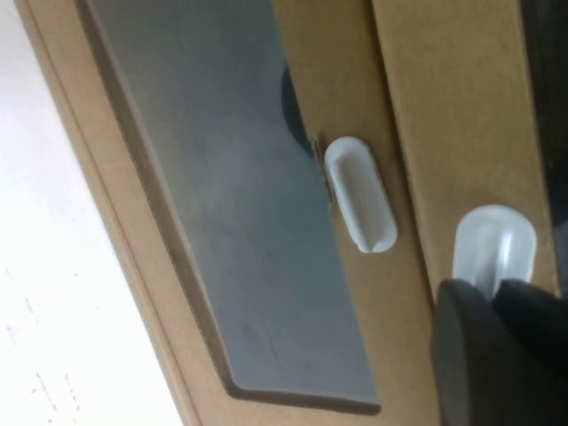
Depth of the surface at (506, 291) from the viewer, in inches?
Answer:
4.2 in
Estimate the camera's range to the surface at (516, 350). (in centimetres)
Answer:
8.4 cm
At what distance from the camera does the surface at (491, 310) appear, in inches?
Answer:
3.8 in
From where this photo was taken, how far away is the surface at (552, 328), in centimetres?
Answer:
9.2 cm
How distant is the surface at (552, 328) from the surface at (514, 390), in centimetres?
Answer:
2.5 cm
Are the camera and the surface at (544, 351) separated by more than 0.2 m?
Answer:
No
